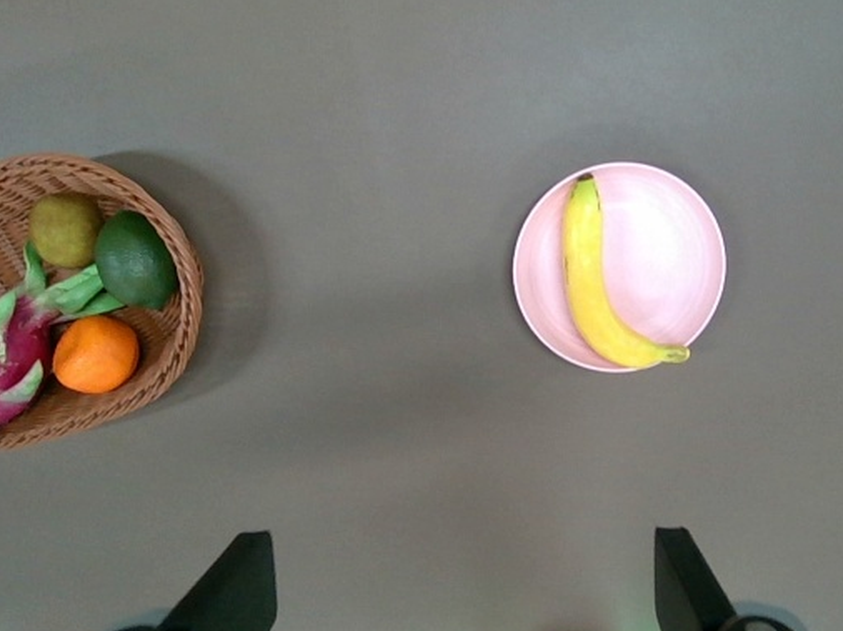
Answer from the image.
Panning which way, left or right, would be a mistake if you want the pink plate @ (663, 245) centred in the shot?
(1) left
(2) right
=> 1
If sunlight bounced off a mirror at the green fruit @ (139, 273) and landed on the banana @ (600, 327), which way in the frame would the reflected light travel, right or left?
(1) right
(2) left
=> 1
Scanning the photo from its left edge to its right, does the centre come before or after the pink plate @ (663, 245)?
(1) after
(2) before
=> 2
Was the camera aimed too far left to have the green fruit @ (139, 273) centred?
(1) yes
(2) no
=> 2
Where would you grab the banana @ (600, 327), its left or right side, to pull it out toward the nearest side edge of the image?
(1) left
(2) right
=> 2
